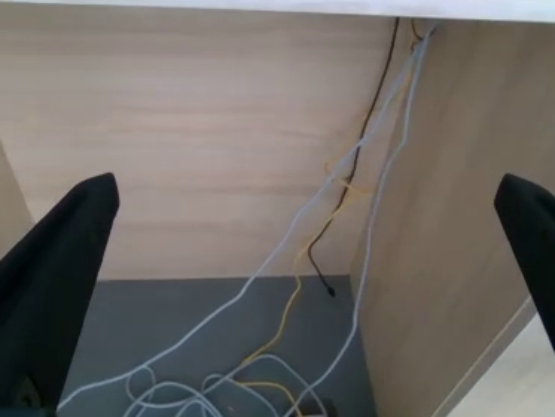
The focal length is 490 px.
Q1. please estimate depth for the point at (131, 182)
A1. Approximately 0.954 m.

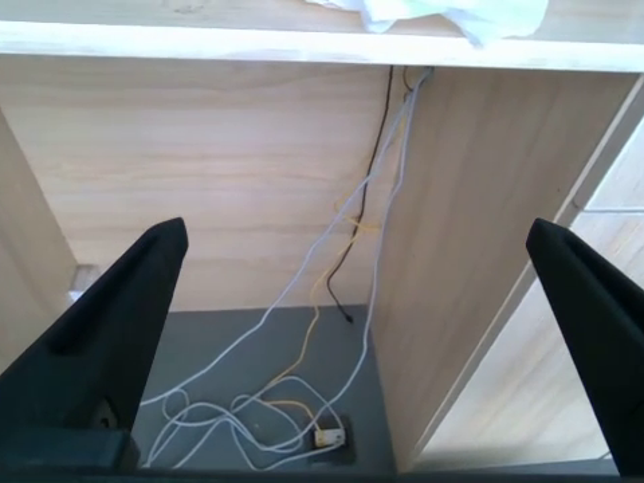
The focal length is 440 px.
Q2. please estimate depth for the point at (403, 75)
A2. Approximately 0.741 m.

